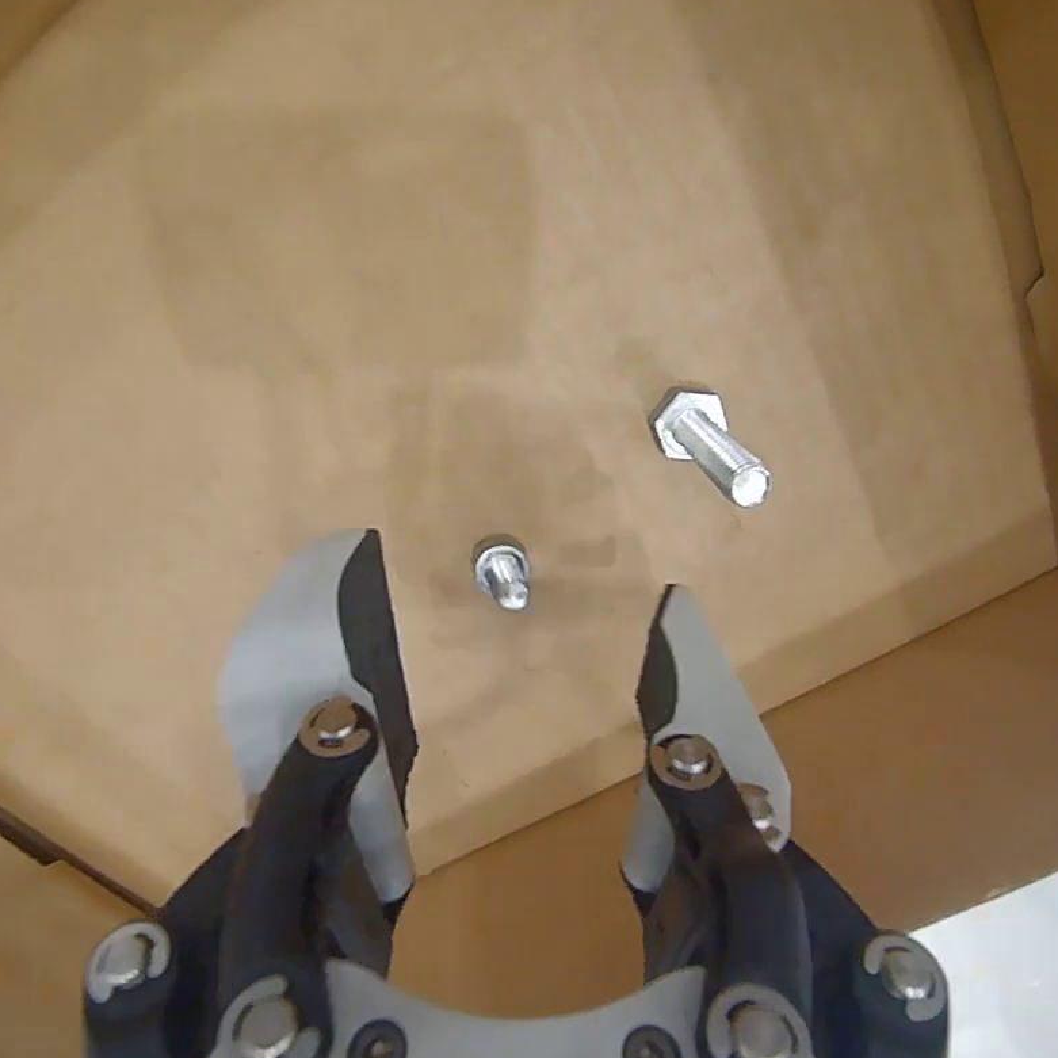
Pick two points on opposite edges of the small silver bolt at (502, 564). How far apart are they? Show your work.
Actual size ≈ 1.6 cm
Edge pixels: (502, 538), (502, 608)
Size in the image = 608 − 538 = 70 px
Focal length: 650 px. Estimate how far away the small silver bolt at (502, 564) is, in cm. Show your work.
Distance = focal length × actual size ÷ size in the image = 650 × 1.6 ÷ 70 = 14.9 cm
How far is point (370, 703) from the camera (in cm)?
9.1
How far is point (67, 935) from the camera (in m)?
0.183
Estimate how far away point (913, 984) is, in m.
0.070
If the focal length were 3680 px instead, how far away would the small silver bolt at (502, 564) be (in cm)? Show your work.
Distance = focal length × actual size ÷ size in the image = 3680 × 1.6 ÷ 70 = 84.1 cm
